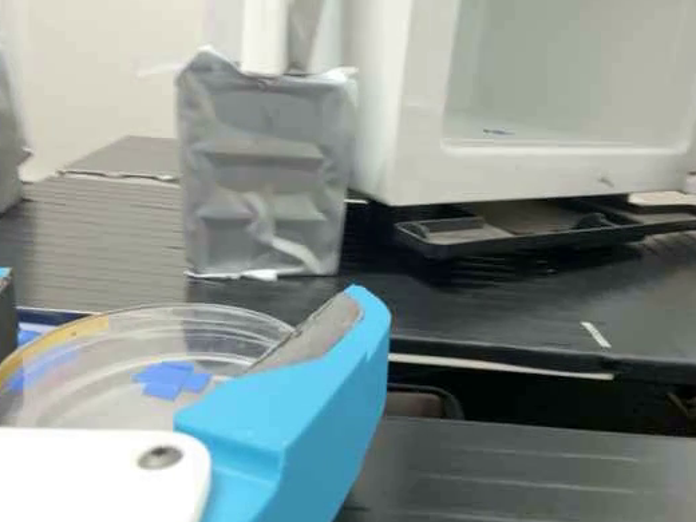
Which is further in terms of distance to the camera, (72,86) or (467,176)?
(72,86)

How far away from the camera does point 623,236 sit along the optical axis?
404 mm

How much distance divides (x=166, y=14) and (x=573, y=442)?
35.15 inches

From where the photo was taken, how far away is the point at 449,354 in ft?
0.923

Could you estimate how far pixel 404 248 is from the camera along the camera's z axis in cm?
39.9

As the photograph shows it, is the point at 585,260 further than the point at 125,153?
No

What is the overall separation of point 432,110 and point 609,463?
216 mm

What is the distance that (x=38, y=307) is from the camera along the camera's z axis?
294 mm

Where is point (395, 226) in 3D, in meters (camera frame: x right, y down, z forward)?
(0.028, -0.021, 0.347)

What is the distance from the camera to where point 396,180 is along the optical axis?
1.123ft

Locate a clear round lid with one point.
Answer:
(103, 372)

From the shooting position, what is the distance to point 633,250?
431mm

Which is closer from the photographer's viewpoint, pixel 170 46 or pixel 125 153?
pixel 125 153

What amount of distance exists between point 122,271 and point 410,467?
223mm

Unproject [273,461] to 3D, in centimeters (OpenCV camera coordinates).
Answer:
(-0.9, 2.4, 7.2)

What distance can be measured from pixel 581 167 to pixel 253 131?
0.247 m

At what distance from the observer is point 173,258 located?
36.0 centimetres

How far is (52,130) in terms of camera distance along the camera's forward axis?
0.960 metres
